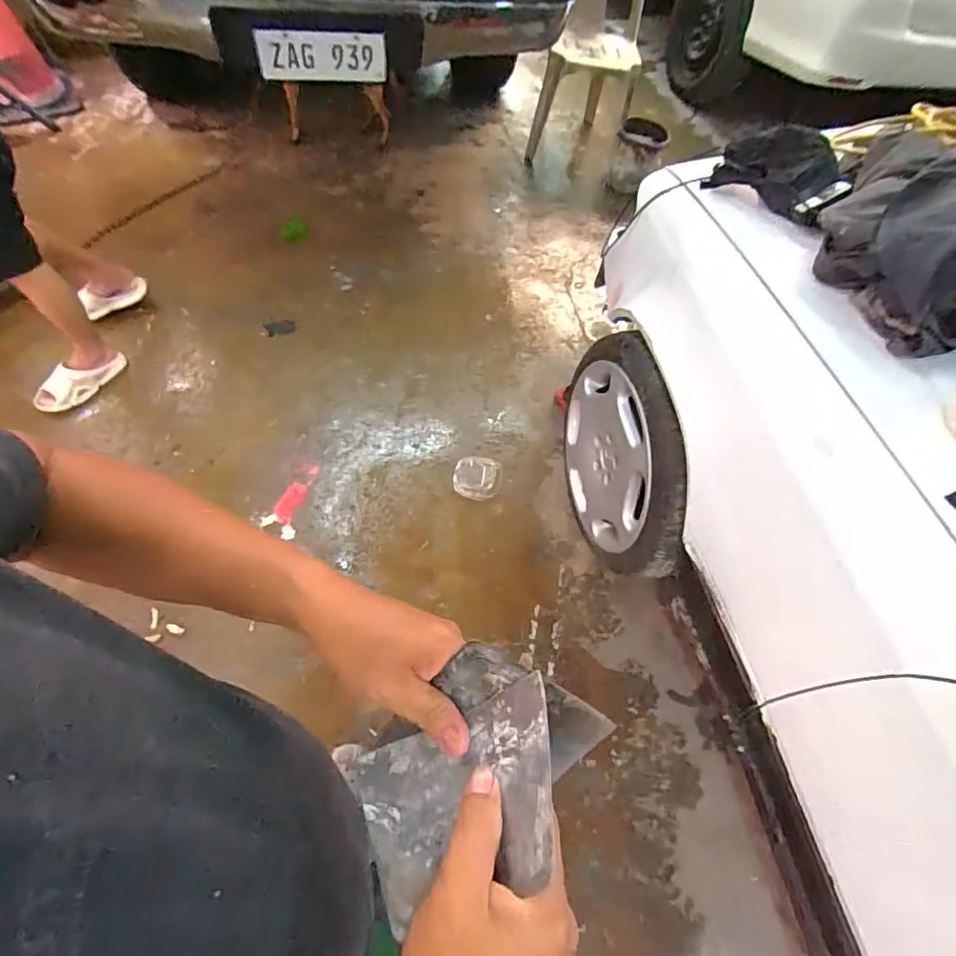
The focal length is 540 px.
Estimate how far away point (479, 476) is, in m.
1.67
